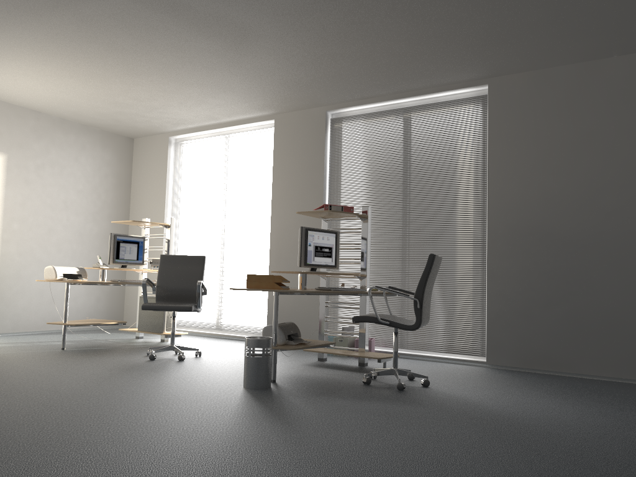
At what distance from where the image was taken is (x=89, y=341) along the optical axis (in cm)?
669

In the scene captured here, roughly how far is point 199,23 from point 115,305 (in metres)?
5.13

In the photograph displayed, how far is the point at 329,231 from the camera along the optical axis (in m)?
5.31

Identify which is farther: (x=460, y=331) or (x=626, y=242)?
(x=460, y=331)

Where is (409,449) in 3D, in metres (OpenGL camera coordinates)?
(0.45, -1.03, -2.70)

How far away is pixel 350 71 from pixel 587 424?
12.9ft

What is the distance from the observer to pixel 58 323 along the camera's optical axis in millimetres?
5864

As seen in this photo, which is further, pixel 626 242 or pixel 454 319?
pixel 454 319

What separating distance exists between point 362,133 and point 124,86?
2.83 m

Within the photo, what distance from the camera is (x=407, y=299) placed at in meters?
6.14

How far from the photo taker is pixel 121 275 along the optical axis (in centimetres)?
855

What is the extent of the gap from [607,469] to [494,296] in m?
3.15

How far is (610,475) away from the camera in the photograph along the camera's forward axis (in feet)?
7.90

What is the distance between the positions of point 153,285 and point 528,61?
14.3 feet

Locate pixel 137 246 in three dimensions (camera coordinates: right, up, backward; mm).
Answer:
(-2231, -96, -6811)

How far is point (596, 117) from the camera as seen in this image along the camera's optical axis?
520cm

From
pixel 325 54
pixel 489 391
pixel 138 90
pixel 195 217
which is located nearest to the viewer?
pixel 489 391

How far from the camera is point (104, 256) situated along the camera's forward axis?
27.2 ft

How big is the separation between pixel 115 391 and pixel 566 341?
398cm

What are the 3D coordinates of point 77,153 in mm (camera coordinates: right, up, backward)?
(-3464, 1232, -7949)

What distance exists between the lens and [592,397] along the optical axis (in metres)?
4.13

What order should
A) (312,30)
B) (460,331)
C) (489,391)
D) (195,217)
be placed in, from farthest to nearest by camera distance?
1. (195,217)
2. (460,331)
3. (312,30)
4. (489,391)
